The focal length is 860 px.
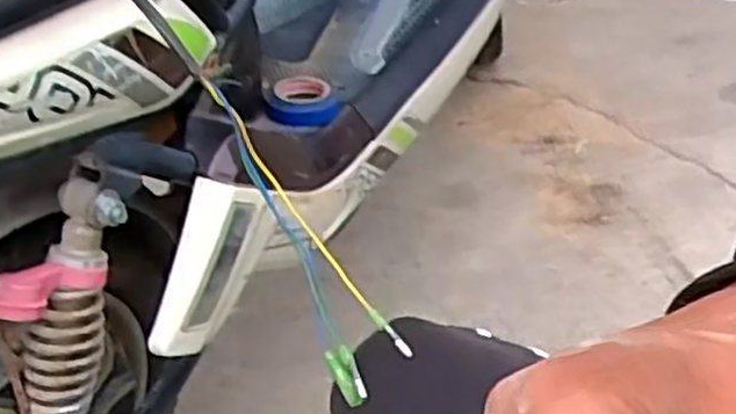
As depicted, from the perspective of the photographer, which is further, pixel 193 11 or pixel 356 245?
pixel 356 245

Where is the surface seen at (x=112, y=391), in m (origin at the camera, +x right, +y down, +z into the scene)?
(-0.203, 0.146, 0.680)

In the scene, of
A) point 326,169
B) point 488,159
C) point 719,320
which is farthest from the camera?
point 488,159

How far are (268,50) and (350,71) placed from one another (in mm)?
84

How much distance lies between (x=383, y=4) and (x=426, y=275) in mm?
344

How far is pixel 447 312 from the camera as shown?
1.022 meters

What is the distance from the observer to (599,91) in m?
1.296

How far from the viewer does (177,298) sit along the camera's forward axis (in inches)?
23.79

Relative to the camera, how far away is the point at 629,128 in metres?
1.226

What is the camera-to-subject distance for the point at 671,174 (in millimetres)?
1163

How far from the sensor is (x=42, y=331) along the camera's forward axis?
1.746ft

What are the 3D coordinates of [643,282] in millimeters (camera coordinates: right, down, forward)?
(330, 90, 1024)

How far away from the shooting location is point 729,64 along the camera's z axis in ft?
4.306

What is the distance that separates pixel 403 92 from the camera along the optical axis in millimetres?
812

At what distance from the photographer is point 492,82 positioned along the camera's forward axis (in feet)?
4.276

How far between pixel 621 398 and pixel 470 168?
1004 millimetres

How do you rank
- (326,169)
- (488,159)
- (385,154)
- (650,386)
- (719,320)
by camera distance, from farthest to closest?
(488,159), (385,154), (326,169), (719,320), (650,386)

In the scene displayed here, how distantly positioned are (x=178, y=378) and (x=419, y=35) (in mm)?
422

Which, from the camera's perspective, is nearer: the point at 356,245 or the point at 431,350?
the point at 431,350

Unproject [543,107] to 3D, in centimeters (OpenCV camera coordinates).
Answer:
(26.3, -14.9, 127.7)

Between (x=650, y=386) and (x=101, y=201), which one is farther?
(x=101, y=201)

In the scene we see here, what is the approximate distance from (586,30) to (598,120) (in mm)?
250

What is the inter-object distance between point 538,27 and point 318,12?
64.9 cm
